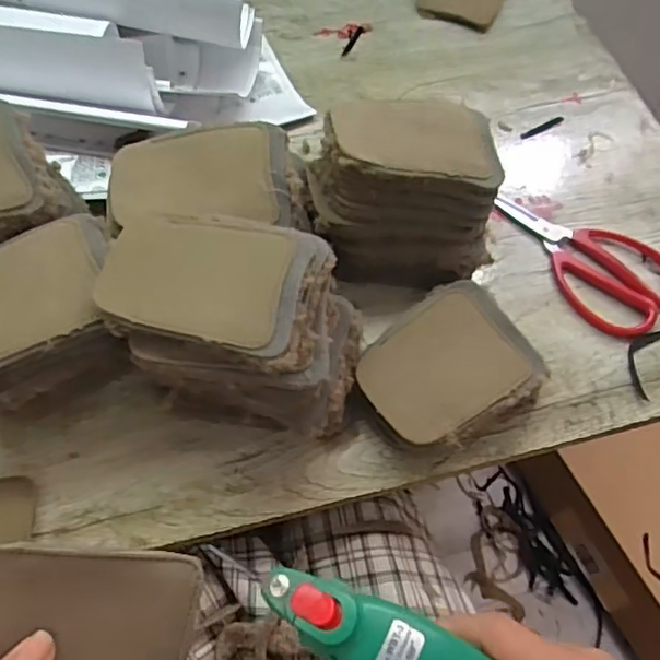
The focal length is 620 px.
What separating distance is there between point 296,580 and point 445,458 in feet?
0.64

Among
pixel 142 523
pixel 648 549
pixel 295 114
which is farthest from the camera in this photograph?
pixel 648 549

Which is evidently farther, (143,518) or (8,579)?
(143,518)

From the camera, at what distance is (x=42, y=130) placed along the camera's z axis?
1.851ft

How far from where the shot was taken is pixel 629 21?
3.559 ft

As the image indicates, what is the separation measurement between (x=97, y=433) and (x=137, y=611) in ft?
0.58

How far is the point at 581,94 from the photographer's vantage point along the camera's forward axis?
2.171 ft

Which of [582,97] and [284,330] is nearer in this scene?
[284,330]

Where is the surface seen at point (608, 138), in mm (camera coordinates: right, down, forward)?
(284, -196, 637)

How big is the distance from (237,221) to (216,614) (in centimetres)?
26.3

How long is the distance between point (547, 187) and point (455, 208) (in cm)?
18.2

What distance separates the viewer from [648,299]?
520 millimetres

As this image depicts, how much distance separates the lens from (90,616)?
0.29 m

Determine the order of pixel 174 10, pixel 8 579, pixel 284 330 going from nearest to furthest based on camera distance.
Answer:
1. pixel 8 579
2. pixel 284 330
3. pixel 174 10

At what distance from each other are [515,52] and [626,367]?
39.6cm

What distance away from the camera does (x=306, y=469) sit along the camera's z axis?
1.448 ft

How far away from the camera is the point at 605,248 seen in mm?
552

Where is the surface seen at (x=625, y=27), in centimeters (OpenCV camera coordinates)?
(51.6, -52.8, 108.9)

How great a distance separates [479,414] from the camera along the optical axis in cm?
43.4

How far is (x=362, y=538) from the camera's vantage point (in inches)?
17.58

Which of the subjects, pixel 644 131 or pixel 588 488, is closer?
pixel 644 131

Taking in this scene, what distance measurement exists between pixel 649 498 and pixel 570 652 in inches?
27.96

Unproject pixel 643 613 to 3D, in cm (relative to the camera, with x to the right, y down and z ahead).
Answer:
(42.5, 38.5, 84.7)
